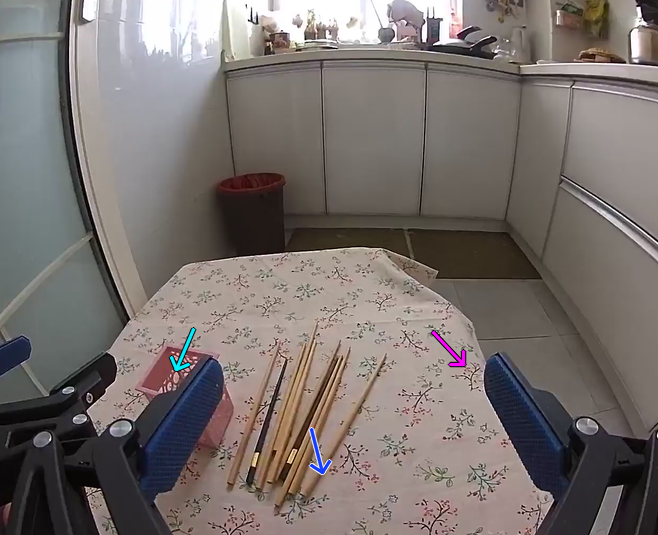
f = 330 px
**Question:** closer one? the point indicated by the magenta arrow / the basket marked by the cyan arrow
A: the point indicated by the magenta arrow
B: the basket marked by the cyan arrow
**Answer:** B

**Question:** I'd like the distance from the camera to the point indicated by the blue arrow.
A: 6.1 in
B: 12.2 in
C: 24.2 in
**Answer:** B

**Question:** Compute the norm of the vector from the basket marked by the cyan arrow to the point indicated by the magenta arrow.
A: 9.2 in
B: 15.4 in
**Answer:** B

